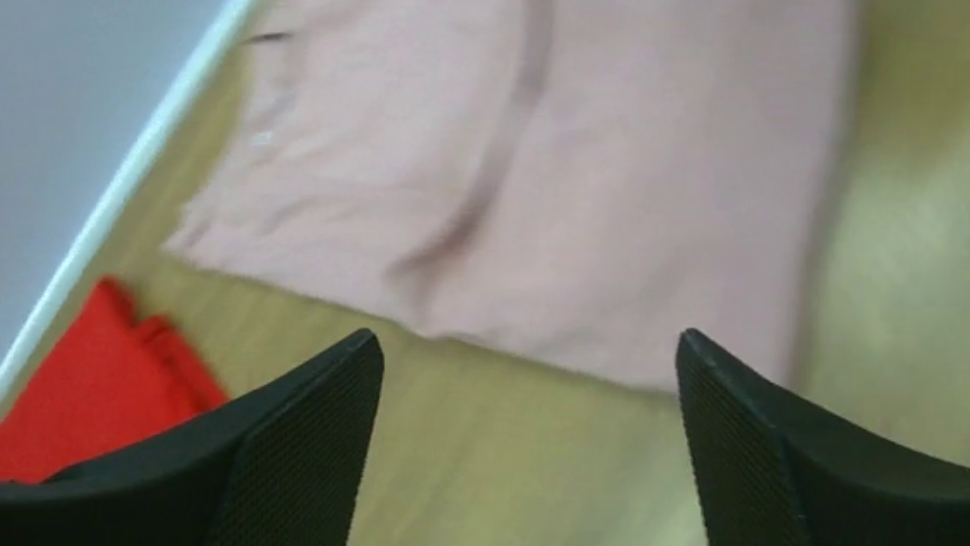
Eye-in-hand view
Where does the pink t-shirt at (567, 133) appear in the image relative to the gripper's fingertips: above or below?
above
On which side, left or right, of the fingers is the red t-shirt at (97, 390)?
left
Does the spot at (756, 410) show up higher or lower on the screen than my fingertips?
lower
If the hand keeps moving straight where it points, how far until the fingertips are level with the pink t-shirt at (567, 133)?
21 cm
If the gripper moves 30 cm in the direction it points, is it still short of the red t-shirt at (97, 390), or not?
no
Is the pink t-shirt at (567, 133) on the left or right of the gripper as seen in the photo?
right
